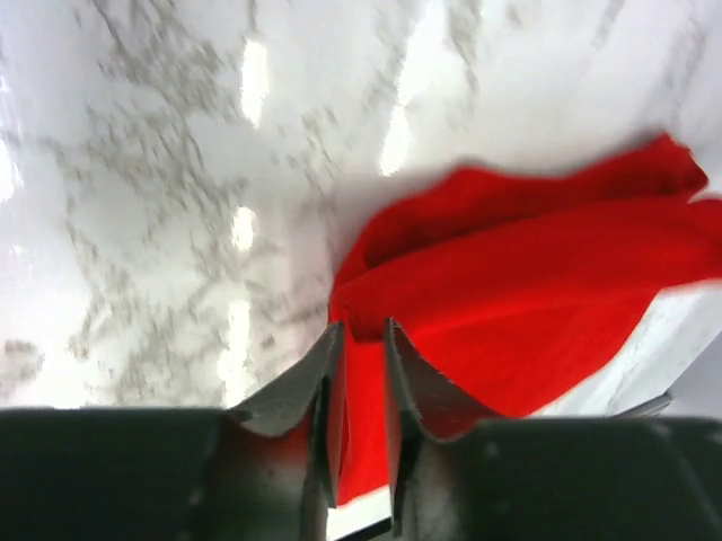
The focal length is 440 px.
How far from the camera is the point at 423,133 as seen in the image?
17.3cm

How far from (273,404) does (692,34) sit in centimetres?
25.5

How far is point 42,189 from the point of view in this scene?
0.407 ft

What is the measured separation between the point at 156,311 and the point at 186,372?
0.040 metres

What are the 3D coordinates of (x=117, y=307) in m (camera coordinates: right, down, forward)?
(-0.090, 0.013, 0.158)

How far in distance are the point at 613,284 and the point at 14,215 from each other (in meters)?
0.223

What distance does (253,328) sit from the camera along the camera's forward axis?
0.195 meters

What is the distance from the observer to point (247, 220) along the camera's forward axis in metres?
0.160

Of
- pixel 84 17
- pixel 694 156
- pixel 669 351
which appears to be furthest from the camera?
pixel 669 351

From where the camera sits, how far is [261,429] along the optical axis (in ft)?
0.136

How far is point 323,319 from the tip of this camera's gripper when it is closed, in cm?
6.6

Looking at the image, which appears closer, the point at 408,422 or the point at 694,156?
the point at 408,422

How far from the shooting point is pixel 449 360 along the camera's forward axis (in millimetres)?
237

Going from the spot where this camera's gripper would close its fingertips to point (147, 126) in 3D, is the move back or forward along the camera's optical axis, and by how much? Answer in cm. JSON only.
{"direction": "back", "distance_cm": 2.3}

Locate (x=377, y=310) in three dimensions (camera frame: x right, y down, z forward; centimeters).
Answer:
(0.4, 1.5, 17.2)

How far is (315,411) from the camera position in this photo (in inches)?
2.97

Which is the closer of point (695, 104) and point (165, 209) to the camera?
point (165, 209)

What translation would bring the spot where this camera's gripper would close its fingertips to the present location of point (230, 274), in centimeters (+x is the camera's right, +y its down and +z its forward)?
(-5.1, -1.8, 2.2)

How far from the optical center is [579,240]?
196 mm

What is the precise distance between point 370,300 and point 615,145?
0.165 meters

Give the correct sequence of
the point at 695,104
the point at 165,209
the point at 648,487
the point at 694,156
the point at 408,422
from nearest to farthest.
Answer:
the point at 648,487
the point at 408,422
the point at 165,209
the point at 695,104
the point at 694,156

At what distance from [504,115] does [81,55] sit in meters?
0.151

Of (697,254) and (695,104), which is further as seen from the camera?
(695,104)

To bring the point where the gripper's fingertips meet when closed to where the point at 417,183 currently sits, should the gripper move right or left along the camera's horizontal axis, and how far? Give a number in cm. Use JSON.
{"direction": "right", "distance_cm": 2.3}

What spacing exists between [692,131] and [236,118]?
267mm

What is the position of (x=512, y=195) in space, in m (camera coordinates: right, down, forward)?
(0.069, -0.036, 0.210)

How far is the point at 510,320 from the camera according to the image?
9.55 inches
